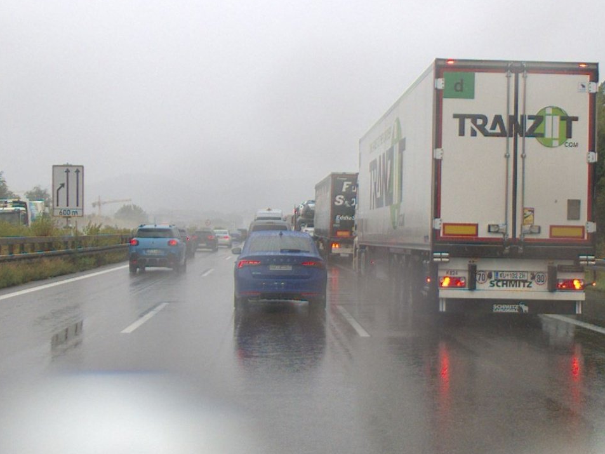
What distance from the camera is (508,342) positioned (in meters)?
40.2

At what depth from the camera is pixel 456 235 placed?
15993 mm

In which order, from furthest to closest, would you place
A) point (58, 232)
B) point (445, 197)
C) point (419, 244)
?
point (58, 232) > point (419, 244) > point (445, 197)

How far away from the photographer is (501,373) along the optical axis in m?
40.1

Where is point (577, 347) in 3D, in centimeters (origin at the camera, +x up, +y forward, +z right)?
(-445, 3982, 1063)

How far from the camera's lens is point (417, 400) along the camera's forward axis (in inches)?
624

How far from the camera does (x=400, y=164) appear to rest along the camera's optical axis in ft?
52.8

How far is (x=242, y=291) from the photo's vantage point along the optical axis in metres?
18.4

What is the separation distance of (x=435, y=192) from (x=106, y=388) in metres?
27.9

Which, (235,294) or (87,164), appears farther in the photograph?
(87,164)

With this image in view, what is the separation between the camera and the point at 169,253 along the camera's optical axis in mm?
34352

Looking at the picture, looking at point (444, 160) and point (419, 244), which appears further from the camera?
point (419, 244)

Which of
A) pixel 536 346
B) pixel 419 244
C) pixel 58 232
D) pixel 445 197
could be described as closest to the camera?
pixel 445 197

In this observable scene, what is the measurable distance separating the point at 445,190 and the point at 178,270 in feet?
64.1

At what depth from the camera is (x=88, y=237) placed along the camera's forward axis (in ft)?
136

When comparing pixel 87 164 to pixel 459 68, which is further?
pixel 87 164

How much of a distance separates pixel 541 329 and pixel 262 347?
928 inches

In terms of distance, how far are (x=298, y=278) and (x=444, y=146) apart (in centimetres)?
396

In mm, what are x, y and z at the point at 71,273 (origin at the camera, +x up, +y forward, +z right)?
(-1513, 34673, -7834)

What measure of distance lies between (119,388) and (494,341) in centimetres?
1510

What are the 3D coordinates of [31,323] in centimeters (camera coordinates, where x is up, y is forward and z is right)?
(-370, 4112, -1092)

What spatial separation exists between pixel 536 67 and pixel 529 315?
2538 centimetres

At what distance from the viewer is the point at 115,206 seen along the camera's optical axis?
137 ft
